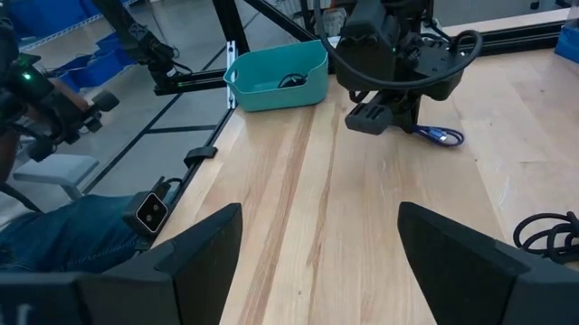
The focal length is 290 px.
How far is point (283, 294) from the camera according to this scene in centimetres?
29.4

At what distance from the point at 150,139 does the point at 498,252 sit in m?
2.450

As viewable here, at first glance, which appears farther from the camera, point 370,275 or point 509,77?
point 509,77

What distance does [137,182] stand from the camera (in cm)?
184.6

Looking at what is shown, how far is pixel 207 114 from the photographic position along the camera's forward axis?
234.1 cm

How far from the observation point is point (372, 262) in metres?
0.298

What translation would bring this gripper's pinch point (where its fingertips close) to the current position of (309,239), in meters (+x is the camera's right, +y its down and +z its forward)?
(0.012, 0.068, 0.226)

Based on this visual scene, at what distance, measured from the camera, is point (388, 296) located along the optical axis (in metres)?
0.269

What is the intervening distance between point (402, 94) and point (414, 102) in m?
0.045

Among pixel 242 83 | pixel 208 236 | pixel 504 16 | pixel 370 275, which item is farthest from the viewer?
pixel 504 16

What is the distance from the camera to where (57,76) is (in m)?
2.464

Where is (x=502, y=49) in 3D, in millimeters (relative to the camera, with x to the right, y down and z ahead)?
(392, -212, 535)

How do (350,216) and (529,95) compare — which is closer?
(350,216)

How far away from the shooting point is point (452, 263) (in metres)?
0.075

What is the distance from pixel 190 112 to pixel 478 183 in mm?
2387

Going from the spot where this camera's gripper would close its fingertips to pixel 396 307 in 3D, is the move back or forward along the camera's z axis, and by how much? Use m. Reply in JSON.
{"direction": "forward", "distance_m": 0.152}

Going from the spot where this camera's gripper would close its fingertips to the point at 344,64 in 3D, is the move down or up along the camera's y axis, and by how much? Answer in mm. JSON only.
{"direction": "up", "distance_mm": 114}

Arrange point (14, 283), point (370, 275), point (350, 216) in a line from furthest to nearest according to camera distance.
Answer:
1. point (350, 216)
2. point (370, 275)
3. point (14, 283)

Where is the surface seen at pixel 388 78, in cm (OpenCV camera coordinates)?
(9.6, -8.4, 28.7)

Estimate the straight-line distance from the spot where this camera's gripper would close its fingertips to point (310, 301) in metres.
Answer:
0.207

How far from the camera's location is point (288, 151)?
1.532 ft

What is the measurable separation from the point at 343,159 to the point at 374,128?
0.342 feet

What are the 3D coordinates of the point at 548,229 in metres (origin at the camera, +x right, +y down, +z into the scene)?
(0.250, 0.064, 0.281)

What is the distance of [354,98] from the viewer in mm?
357

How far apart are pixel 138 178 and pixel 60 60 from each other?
176.9 cm

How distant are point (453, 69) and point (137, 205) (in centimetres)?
39.5

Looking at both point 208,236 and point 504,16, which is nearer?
point 208,236
